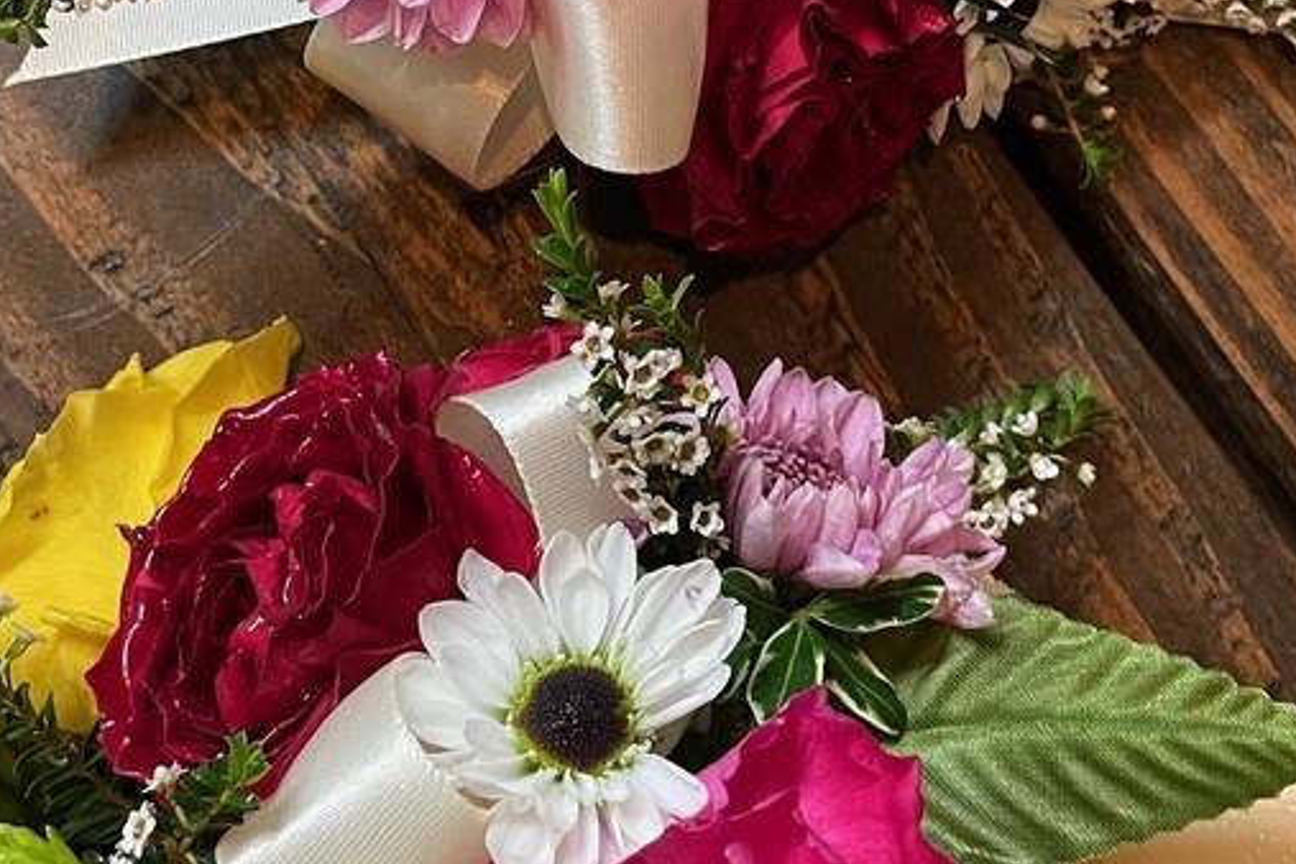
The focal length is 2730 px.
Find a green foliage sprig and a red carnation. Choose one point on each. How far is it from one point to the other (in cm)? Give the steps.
Green foliage sprig: pixel (1080, 740), depth ≈ 27.0 cm
Red carnation: pixel (300, 561), depth ≈ 25.7 cm
Offset across the image ≈ 7.7 cm
Depth offset = 27.0 - 25.7 = 1.3 cm
Total distance = sqrt(offset across the image^2 + depth offset^2) = sqrt(7.7^2 + 1.3^2) = 7.8 cm
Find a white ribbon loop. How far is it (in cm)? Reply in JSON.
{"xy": [555, 80], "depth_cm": 29.9}
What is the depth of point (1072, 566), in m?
0.314
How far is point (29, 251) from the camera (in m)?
0.322
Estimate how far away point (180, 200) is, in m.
0.325
